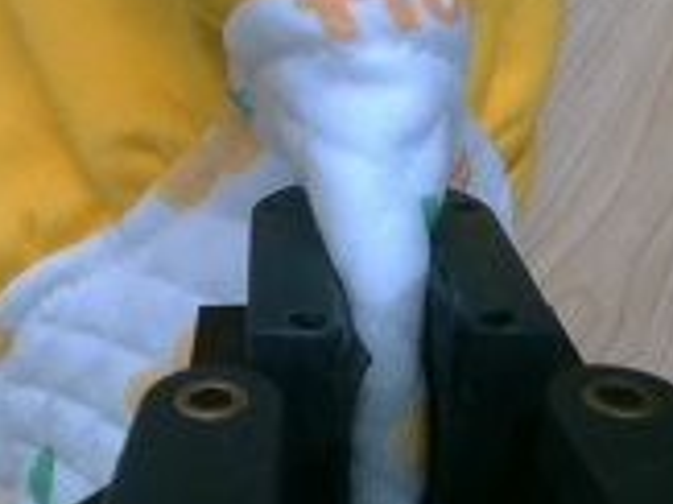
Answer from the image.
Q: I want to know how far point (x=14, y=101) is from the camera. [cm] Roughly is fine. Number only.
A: 16
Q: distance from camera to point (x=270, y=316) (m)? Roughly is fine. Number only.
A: 0.08
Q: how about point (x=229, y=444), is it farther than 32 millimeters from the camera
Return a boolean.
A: True
